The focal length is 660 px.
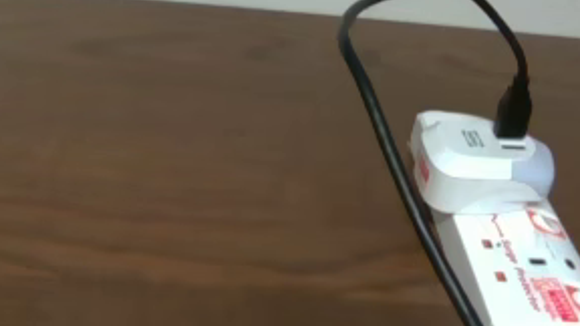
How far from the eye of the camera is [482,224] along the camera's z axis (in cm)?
35.0

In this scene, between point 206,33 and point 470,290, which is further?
point 206,33

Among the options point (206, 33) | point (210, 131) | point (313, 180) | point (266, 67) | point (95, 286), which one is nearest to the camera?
point (95, 286)

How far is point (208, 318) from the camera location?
30.9cm

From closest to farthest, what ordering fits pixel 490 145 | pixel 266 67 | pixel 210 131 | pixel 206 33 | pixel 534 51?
pixel 490 145 < pixel 210 131 < pixel 266 67 < pixel 206 33 < pixel 534 51

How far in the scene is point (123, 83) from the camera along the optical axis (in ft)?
1.546

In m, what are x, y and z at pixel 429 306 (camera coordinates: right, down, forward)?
(0.069, 0.071, 0.333)

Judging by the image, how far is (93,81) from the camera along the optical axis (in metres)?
0.467

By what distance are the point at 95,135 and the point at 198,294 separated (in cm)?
14.8

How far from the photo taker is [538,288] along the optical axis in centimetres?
31.7

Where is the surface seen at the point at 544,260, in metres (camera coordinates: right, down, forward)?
(0.128, 0.048, 0.335)

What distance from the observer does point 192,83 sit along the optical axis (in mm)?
482

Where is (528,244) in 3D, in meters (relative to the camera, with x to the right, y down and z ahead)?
(0.123, 0.041, 0.343)

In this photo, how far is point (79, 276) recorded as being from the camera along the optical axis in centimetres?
32.0

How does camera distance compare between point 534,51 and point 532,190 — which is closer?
point 532,190

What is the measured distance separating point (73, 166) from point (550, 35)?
47.7cm

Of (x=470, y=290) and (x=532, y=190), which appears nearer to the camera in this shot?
(x=470, y=290)

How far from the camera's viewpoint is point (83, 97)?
0.450 meters

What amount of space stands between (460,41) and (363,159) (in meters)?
0.236

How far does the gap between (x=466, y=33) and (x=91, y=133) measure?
1.222ft

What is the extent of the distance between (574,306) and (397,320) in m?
0.082

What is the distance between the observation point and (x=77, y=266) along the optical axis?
325 mm

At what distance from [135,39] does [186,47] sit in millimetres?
43
